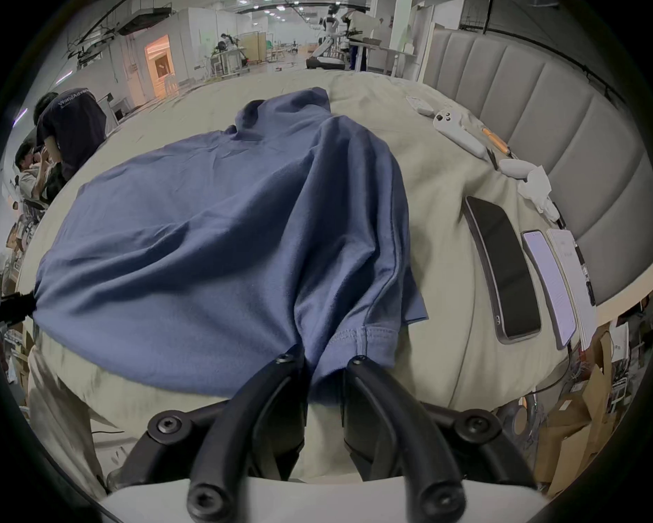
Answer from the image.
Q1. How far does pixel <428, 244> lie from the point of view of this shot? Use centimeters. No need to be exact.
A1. Roughly 15 cm

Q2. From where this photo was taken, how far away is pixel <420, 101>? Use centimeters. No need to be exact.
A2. Roughly 36 cm

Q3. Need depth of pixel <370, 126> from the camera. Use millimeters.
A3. Roughly 259 mm

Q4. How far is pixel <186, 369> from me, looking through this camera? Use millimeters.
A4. Roughly 96 mm

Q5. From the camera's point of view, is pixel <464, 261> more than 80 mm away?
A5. Yes

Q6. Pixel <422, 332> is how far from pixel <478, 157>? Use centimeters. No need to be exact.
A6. Roughly 35 cm

